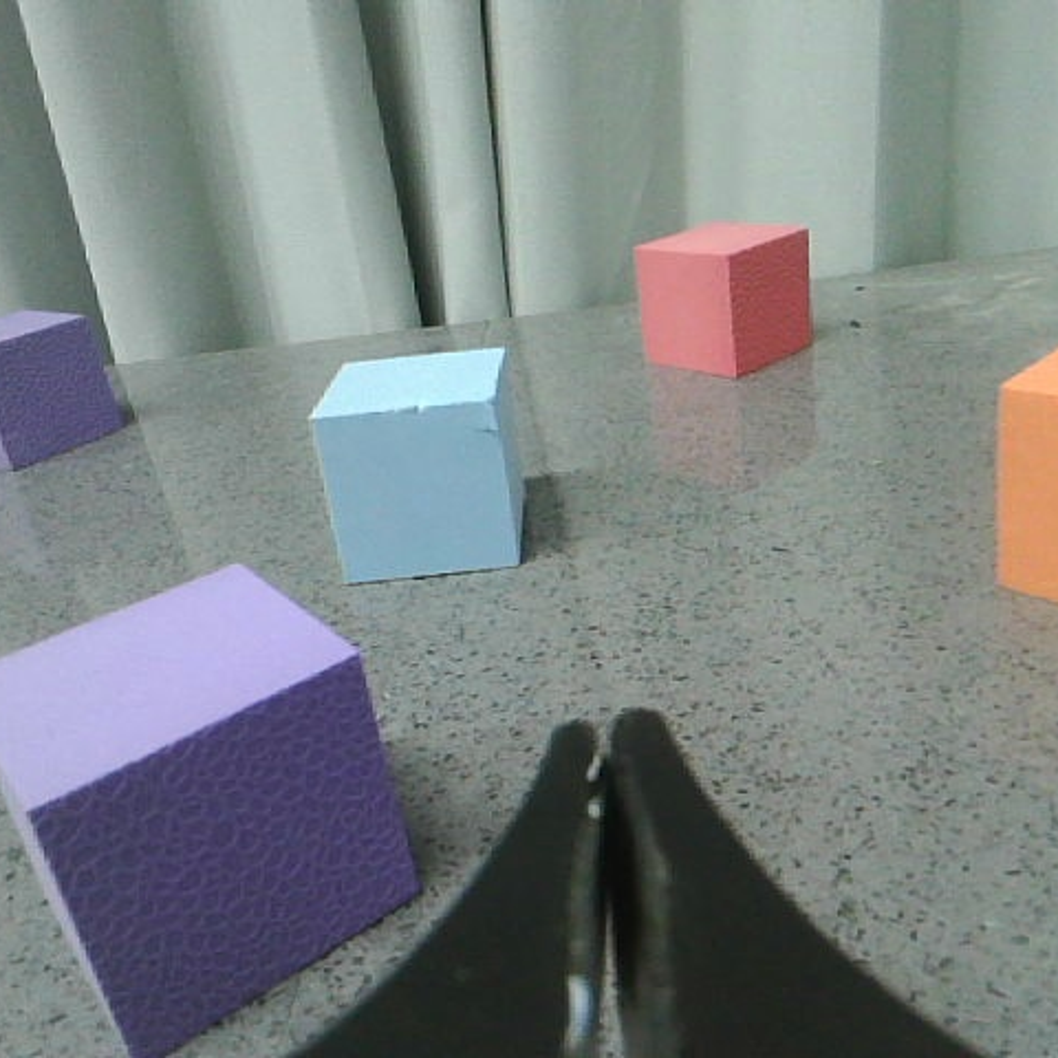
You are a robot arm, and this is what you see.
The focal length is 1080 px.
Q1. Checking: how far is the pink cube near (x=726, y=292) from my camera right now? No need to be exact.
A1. ~50 centimeters

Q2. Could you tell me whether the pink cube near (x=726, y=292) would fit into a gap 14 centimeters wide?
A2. yes

